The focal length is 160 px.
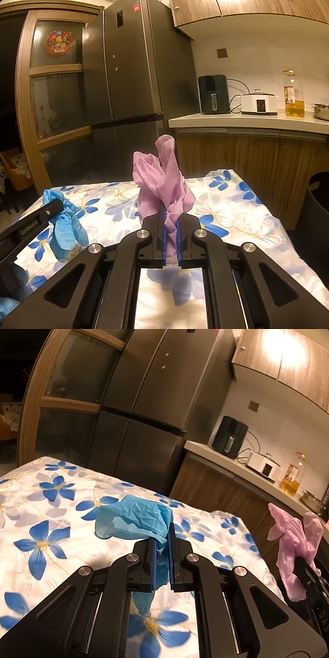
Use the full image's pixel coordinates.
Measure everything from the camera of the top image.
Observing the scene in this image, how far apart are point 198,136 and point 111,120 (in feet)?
2.007

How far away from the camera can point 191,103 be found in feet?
3.886

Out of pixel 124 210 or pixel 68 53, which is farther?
pixel 68 53

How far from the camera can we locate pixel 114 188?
1.606 ft

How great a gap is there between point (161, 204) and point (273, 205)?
93.4 centimetres

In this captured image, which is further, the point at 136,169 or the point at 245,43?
the point at 245,43

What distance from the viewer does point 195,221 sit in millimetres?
94

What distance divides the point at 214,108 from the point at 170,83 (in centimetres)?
34.9

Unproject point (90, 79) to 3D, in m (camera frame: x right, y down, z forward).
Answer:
(-0.598, -0.684, 1.019)

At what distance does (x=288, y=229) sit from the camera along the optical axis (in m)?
0.730

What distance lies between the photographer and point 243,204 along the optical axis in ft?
1.096

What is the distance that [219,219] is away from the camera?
1.002ft

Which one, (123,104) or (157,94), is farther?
(123,104)

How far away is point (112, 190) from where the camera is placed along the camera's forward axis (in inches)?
18.85

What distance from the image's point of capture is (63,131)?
1.099m

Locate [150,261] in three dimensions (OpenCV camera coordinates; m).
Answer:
(-0.007, 0.047, 0.065)

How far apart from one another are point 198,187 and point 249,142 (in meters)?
0.476
